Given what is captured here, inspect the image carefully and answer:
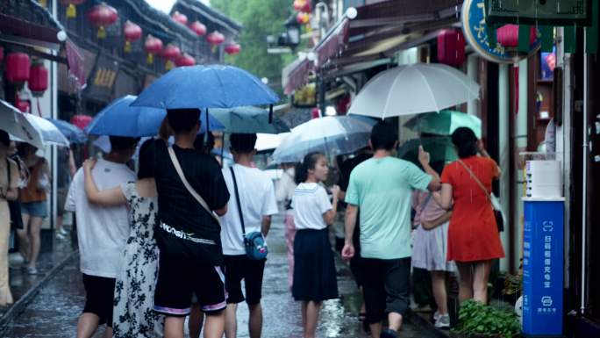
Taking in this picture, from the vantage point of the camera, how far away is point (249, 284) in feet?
25.6

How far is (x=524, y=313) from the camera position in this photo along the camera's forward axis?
7.87 meters

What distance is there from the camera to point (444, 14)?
1081cm

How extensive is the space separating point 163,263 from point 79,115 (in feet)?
56.5

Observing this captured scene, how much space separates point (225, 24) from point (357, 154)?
111ft

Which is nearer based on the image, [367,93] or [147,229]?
[147,229]

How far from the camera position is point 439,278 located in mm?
9883

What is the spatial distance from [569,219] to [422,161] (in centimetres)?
151

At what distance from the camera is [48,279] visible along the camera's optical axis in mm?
13750

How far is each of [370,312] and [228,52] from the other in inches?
1205

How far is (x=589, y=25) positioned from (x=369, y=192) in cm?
224

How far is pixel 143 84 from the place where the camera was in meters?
34.1

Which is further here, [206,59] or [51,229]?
[206,59]

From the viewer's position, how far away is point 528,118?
11219mm

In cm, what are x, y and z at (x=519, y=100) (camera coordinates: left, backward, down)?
(-260, -1156, -81)

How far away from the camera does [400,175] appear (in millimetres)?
8008

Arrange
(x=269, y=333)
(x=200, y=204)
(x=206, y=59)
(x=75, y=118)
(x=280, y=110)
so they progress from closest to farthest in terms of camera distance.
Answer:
(x=200, y=204) < (x=269, y=333) < (x=75, y=118) < (x=280, y=110) < (x=206, y=59)

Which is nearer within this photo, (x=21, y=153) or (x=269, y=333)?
(x=269, y=333)

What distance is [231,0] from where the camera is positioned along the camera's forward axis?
195 ft

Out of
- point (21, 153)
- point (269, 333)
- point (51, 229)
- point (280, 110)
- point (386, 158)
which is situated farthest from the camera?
point (280, 110)

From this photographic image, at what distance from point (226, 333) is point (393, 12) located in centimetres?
421

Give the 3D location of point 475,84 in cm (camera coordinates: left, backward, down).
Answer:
(-183, -1024, -88)

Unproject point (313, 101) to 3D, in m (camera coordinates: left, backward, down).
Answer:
(-0.40, -28.55, -1.97)
